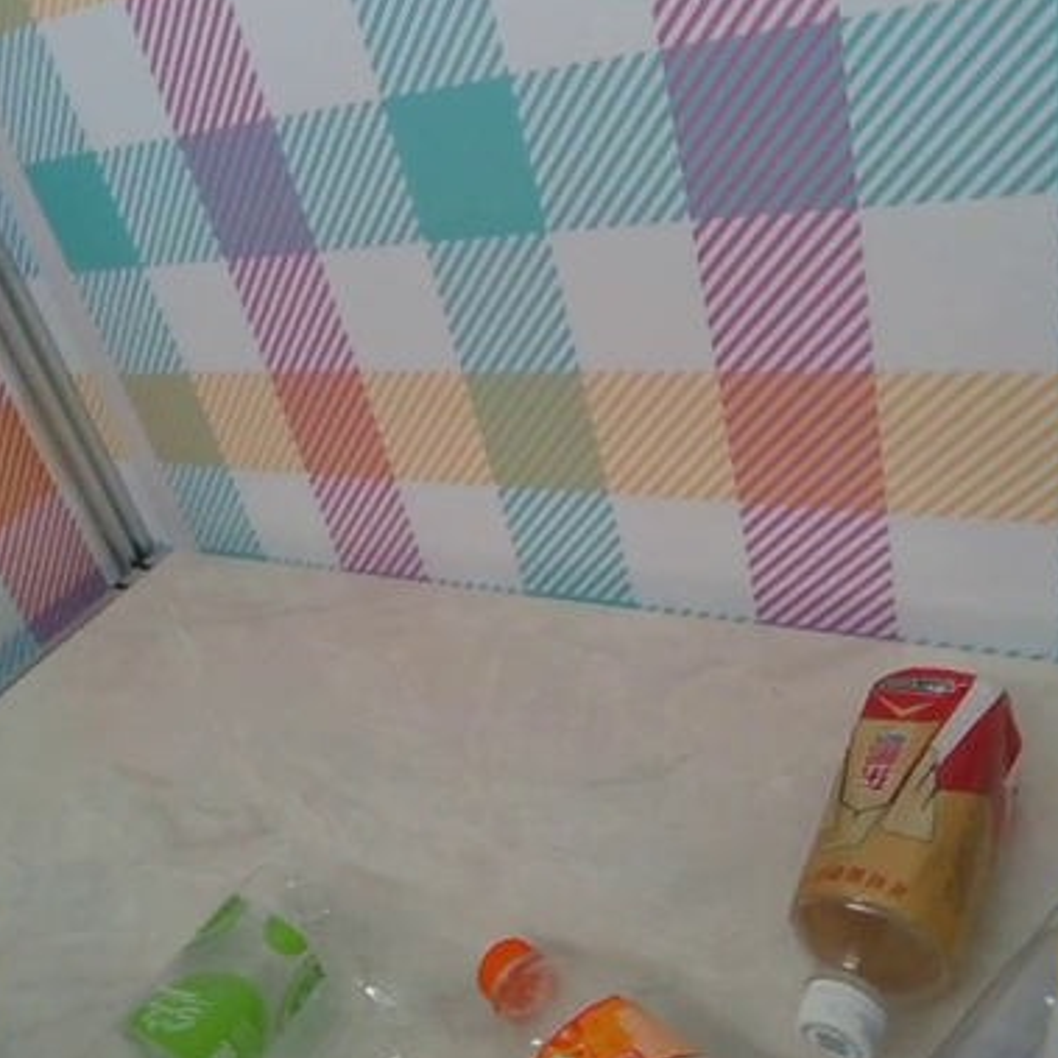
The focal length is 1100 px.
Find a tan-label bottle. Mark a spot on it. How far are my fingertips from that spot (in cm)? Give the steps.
Where the fingertips would meet: at (512, 925), depth ~ 9.3 cm
Tan-label bottle: at (894, 872), depth ~ 43.1 cm
Ahead = object depth - fingertip depth = 43.1 - 9.3 = 33.8 cm
Right of the fingertips ~ 15.6 cm
Down from the fingertips ~ 10.7 cm
Distance = sqrt(ahead**2 + right**2 + down**2) = sqrt(33.8**2 + 15.6**2 + 10.7**2) = 38.7 cm
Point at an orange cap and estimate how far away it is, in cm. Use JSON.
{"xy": [503, 956], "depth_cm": 48.2}
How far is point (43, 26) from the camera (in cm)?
72.8
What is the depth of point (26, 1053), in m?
0.542
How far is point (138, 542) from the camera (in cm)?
101.5
